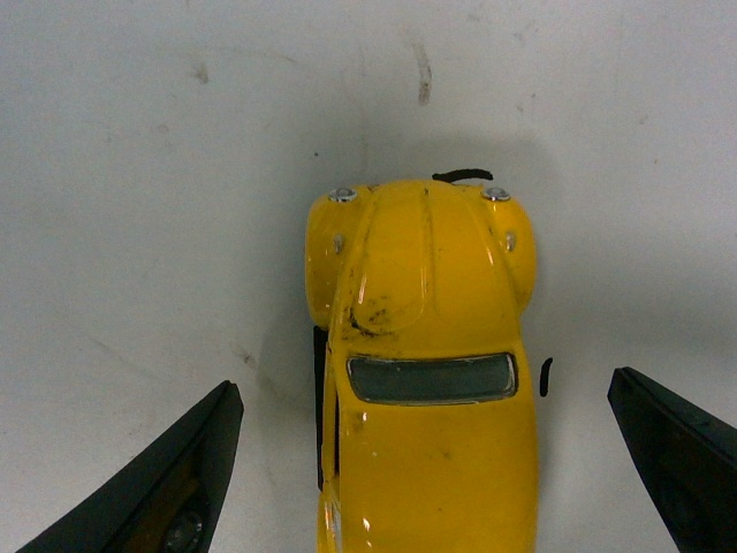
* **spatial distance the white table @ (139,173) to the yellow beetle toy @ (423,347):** 7.9 centimetres
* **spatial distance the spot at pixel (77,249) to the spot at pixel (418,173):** 8.4 centimetres
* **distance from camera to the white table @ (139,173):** 10.9 centimetres
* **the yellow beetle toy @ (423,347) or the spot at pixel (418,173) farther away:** the spot at pixel (418,173)
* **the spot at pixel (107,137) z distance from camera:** 10.8 centimetres
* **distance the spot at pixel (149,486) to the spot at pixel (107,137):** 8.2 centimetres
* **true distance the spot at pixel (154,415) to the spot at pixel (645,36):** 15.7 centimetres
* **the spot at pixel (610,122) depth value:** 11.8 centimetres
